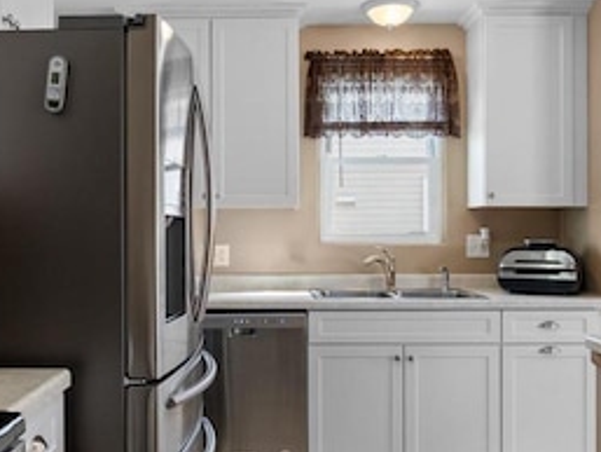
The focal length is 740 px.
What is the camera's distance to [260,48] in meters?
3.80

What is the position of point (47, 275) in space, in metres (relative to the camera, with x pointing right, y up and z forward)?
(-0.60, -0.12, 1.71)

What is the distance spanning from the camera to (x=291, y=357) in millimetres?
3419

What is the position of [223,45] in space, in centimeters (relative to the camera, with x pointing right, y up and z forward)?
(-41, 93, 379)

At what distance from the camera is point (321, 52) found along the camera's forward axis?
417cm

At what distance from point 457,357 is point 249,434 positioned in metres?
1.03

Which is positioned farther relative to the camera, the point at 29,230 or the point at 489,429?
the point at 489,429

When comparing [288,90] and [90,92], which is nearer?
[90,92]

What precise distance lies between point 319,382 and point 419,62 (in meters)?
1.87

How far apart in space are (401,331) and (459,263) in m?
0.89

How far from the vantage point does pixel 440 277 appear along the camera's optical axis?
411 centimetres

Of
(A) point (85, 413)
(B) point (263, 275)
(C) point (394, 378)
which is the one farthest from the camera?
(B) point (263, 275)

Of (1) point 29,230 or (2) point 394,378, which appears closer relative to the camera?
(1) point 29,230

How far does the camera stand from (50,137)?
1.72 m

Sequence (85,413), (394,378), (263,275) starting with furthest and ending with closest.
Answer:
(263,275), (394,378), (85,413)

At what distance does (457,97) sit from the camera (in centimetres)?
415

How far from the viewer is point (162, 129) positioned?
1746 mm

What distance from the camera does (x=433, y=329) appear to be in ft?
11.4

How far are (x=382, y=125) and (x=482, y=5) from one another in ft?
2.58

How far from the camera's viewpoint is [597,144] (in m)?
3.79

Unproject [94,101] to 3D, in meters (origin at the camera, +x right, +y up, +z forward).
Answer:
(-0.49, 0.29, 1.72)

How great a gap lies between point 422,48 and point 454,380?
1880 mm

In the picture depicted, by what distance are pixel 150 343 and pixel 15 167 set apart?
532mm
